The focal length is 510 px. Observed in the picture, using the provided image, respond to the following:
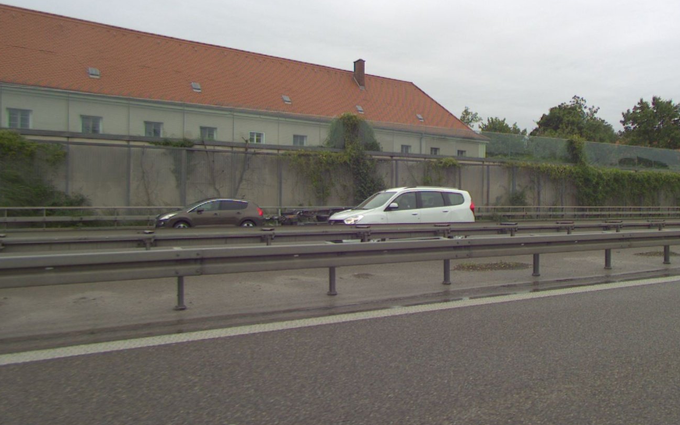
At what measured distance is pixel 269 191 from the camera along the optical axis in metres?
28.9

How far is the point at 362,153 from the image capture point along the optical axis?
100 feet

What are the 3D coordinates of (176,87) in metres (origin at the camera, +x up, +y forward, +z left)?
(7.55, 32.77, 10.08)

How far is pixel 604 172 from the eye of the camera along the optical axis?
3955 centimetres

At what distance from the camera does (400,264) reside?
941cm

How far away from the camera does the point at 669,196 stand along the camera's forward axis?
44835mm

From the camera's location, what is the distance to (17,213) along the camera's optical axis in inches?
885

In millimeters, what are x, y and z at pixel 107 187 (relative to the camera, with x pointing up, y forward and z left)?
(1156, 25472, 10960)

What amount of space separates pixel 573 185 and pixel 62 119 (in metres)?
34.9

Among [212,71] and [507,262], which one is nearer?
[507,262]

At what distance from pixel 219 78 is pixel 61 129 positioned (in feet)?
41.7

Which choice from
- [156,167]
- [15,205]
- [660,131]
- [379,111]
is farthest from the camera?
[660,131]

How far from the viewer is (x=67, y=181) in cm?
2475

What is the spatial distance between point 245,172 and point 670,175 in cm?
3843

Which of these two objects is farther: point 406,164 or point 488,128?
point 488,128

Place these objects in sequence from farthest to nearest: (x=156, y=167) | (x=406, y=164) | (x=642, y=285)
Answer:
(x=406, y=164)
(x=156, y=167)
(x=642, y=285)

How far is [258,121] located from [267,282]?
27897 mm

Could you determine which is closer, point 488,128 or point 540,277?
point 540,277

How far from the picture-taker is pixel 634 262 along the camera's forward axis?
10118mm

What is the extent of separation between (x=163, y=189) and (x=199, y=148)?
2673mm

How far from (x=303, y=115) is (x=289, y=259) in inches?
1192

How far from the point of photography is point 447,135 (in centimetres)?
4413

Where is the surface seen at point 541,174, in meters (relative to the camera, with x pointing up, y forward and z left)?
(2.80, 38.05, -15.41)
